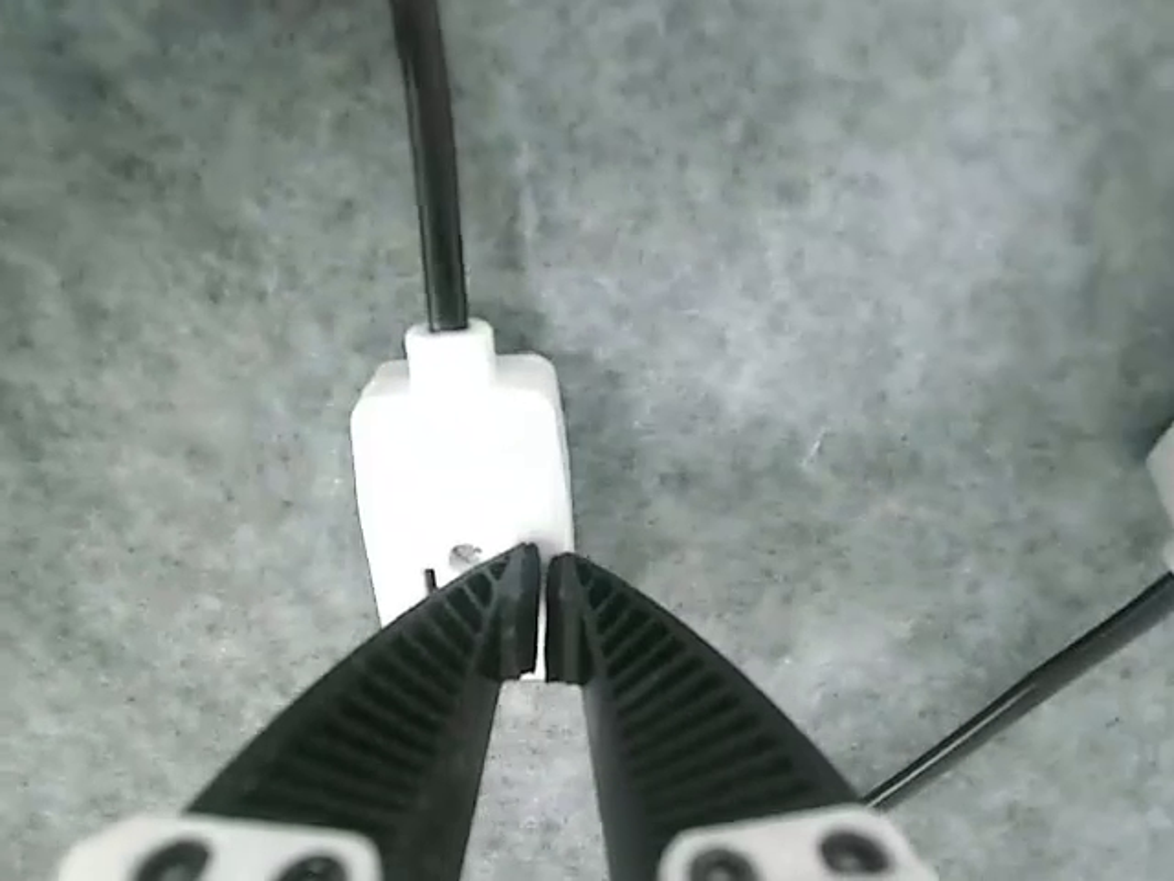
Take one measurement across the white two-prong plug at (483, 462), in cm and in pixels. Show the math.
Real size: about 2.9 cm
Edges: (356, 480), (565, 452)
Apparent size = sqrt((565 - 356)^2 + (480 - 452)^2) = 211 px
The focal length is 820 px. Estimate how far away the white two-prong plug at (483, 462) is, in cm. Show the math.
Distance from the camera = focal length * real size / apparent size = 820 * 2.9 / 211 = 11.3 cm
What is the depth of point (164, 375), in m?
0.13
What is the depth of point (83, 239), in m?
0.12
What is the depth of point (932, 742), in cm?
15.8
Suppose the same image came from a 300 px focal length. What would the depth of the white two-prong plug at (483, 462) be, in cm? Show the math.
Distance from the camera = focal length * real size / apparent size = 300 * 2.9 / 211 = 4.1 cm
